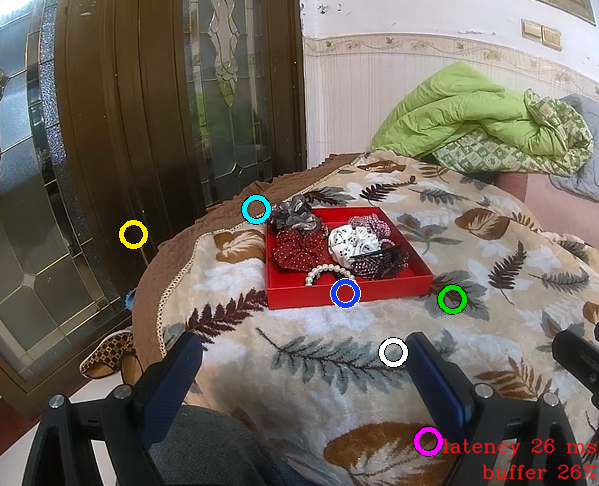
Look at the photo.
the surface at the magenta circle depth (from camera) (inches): 7.4
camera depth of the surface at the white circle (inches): 11.0
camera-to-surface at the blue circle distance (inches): 13.5
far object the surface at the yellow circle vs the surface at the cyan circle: surface at the yellow circle
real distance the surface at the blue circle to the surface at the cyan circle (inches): 13.4
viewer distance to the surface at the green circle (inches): 13.8
